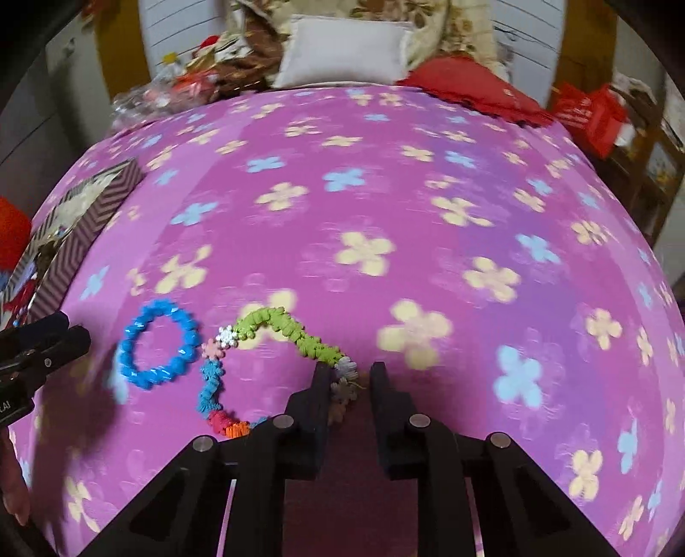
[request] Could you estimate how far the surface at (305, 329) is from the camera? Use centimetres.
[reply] 14.4
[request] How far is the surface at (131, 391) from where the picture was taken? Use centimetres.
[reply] 11.9
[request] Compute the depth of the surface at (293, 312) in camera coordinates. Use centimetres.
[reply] 15.0
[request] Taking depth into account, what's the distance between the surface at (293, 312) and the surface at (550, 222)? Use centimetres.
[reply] 26.4
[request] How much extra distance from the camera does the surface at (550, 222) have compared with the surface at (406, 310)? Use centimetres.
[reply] 5.3
